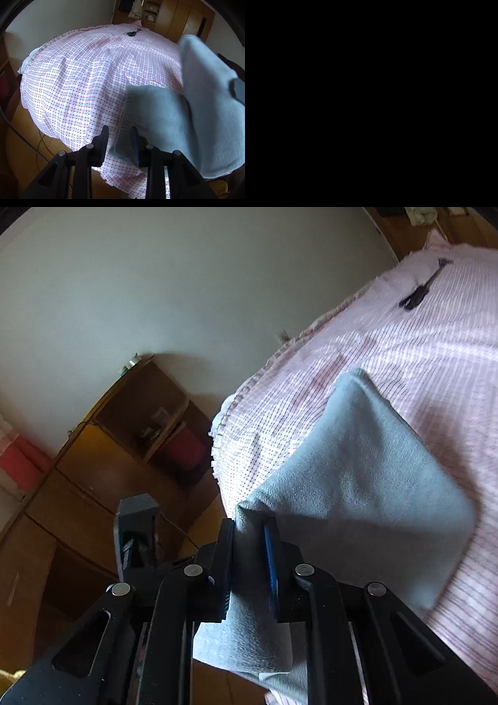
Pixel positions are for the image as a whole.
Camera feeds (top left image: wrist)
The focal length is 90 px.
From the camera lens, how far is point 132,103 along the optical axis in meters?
0.161

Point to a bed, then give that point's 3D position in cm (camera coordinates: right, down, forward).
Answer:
(73, 86), at (-9.2, -3.7, 17.3)

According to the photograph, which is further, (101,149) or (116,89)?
(116,89)

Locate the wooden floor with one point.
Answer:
(30, 137)

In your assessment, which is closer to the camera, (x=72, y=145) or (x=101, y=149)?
(x=101, y=149)

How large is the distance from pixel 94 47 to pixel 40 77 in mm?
182

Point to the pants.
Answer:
(203,107)

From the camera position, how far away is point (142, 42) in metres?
0.379

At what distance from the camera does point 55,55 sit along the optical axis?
191 millimetres

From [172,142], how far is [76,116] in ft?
0.605

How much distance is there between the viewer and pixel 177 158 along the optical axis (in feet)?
0.191

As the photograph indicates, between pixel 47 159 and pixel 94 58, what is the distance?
69.1 centimetres

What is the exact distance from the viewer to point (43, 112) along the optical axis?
6.32 inches

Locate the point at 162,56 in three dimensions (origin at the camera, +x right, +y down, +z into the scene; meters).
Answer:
(0.192, -0.213, 0.343)

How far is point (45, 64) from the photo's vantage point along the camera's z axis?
0.569 feet

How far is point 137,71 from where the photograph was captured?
22.5 cm

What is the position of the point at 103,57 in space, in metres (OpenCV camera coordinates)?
(-0.037, -0.115, 0.208)

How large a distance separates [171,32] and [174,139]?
3003 mm

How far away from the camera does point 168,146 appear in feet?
0.413
